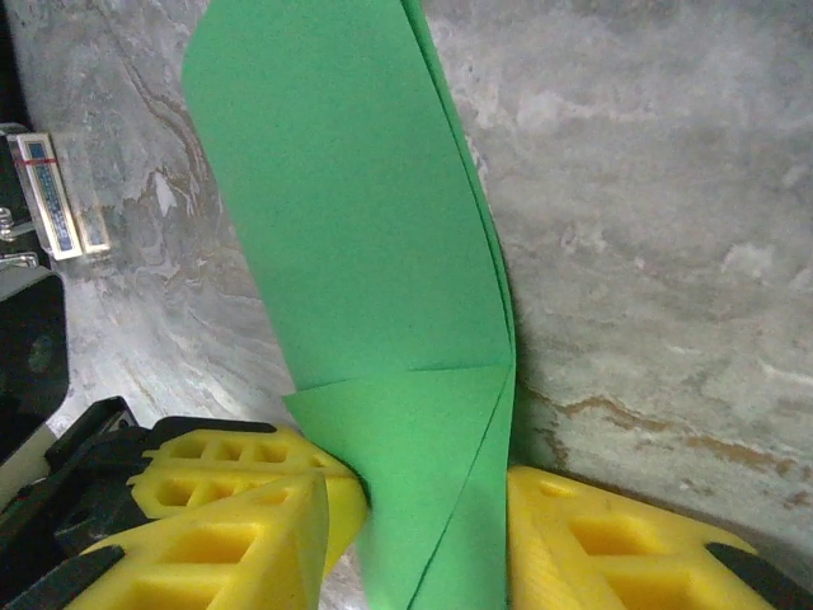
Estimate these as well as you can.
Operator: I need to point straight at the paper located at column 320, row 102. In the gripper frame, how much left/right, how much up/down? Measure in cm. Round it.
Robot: Left by 2 cm and up by 7 cm.
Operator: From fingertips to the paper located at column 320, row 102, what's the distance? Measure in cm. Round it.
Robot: Approximately 9 cm.
